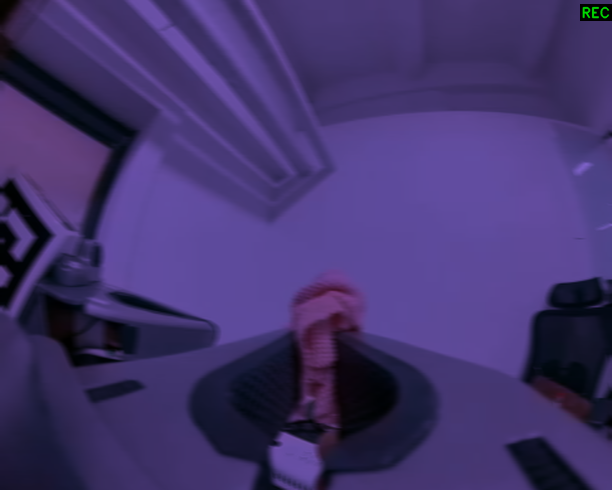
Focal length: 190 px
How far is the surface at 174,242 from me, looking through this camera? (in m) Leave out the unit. 0.849
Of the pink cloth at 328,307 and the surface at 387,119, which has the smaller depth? pink cloth at 328,307
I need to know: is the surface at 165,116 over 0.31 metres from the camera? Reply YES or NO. YES.
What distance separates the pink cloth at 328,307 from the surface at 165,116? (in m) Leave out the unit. 1.195
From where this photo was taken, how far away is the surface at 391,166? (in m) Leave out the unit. 1.236
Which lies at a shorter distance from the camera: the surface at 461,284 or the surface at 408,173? surface at 461,284
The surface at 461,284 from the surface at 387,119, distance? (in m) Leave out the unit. 1.406
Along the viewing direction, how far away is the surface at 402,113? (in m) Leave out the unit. 1.298
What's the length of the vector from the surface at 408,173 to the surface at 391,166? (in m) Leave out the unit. 0.138
